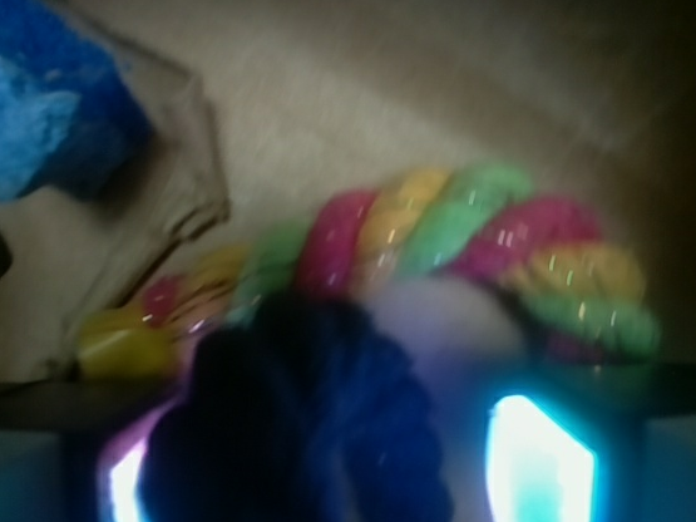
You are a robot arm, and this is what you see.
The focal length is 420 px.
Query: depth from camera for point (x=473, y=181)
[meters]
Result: around 0.066 meters
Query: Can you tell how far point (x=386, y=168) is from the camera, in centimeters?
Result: around 7.2 centimeters
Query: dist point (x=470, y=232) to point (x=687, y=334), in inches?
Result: around 2.0 inches
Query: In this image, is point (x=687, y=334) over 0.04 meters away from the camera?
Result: yep
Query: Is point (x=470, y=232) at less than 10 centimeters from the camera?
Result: yep
